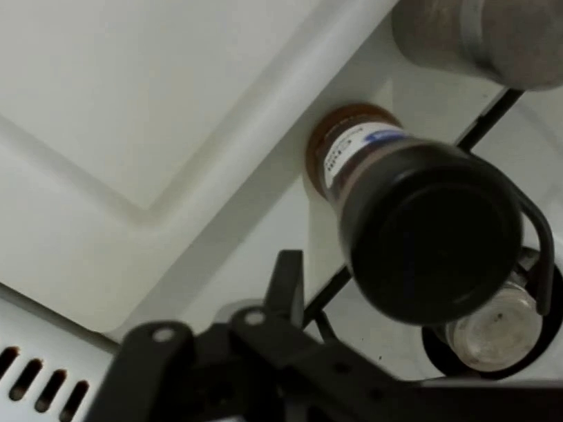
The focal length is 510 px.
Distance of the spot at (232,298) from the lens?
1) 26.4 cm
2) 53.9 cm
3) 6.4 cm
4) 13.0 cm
1)
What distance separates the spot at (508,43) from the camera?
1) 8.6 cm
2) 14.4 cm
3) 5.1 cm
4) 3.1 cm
2)
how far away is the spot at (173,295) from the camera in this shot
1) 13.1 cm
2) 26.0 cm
2)
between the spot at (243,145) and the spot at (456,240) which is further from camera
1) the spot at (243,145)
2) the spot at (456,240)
1)
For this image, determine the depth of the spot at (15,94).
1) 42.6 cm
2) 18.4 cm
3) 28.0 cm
2)
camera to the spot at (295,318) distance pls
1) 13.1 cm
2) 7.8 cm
1)
